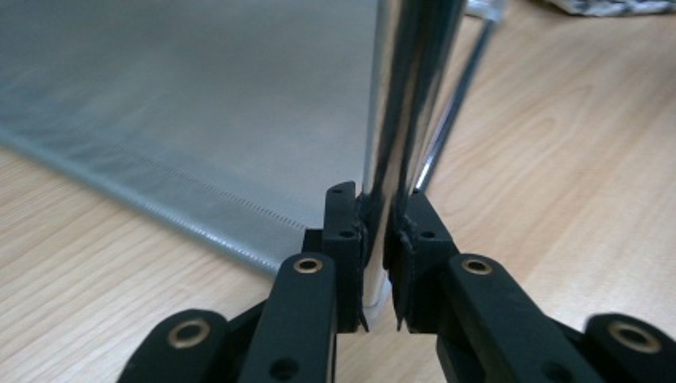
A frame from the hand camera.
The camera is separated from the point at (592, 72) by 24 centimeters.
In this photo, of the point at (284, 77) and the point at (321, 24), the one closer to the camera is the point at (284, 77).
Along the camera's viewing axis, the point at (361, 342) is 14 centimeters out.
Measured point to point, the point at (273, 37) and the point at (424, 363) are 24 centimeters apart.
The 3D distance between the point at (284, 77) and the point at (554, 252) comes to 19 centimeters.
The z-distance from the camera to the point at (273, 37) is 26 centimeters.
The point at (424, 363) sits 13 centimeters from the camera.
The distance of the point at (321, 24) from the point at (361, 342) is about 23 centimeters.
